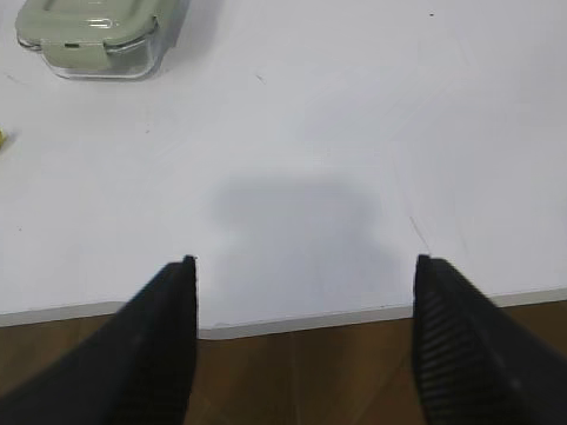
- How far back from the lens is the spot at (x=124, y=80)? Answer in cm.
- 45.4 cm
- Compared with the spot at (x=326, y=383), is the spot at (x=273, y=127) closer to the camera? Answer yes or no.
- Yes
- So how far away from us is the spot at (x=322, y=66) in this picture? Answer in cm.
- 44.1 cm
